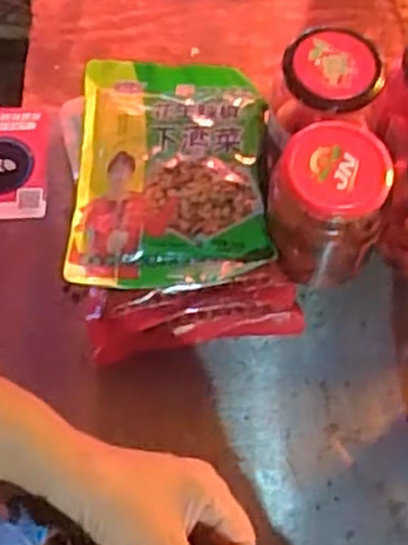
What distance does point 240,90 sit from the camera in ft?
2.101

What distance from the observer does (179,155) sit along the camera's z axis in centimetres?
59.5

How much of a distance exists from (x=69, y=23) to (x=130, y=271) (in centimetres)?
31.5

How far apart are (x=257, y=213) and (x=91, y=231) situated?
0.384ft

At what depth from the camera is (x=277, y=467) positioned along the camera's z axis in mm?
567

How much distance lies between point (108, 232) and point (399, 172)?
0.688 ft

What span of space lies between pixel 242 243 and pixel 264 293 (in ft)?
0.135

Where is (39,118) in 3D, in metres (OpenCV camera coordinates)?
(-0.135, -0.128, 0.685)

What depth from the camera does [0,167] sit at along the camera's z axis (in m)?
0.667

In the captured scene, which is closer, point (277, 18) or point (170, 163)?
point (170, 163)

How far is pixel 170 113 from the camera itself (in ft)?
2.049

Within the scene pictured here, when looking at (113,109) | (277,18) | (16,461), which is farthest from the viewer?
(277,18)

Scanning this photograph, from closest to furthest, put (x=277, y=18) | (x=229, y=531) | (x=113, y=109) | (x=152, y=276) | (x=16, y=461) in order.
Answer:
1. (x=16, y=461)
2. (x=229, y=531)
3. (x=152, y=276)
4. (x=113, y=109)
5. (x=277, y=18)

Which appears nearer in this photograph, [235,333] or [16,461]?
[16,461]

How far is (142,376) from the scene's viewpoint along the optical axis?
61.4 cm

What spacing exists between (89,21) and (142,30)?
5.0 centimetres

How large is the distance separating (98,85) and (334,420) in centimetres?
31.5

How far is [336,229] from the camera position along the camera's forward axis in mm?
524

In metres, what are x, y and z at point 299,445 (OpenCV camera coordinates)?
(0.068, 0.121, 0.574)

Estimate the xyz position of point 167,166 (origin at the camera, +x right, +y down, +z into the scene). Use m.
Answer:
(-0.026, -0.077, 0.593)

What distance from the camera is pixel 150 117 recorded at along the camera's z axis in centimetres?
62.1

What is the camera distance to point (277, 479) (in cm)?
56.4

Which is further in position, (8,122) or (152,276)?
(8,122)
